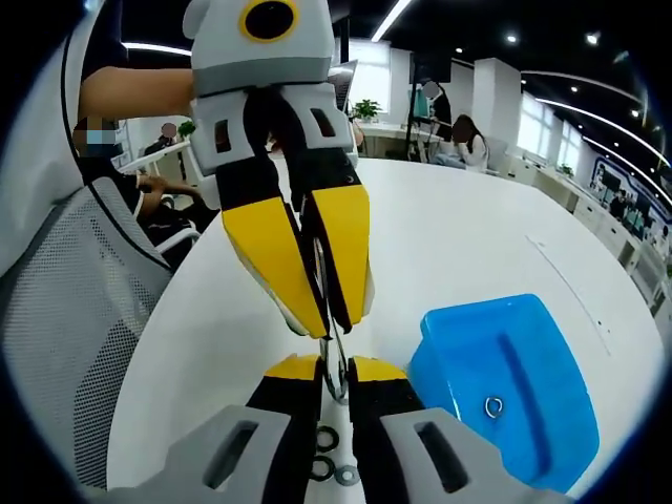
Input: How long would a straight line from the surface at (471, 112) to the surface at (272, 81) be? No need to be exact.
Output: 4.7 m.
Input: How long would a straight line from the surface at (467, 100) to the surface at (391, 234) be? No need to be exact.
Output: 4.9 m.
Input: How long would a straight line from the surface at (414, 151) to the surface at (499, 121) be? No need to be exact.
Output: 2.4 m.
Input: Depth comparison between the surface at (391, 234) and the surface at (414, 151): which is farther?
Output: The surface at (414, 151).
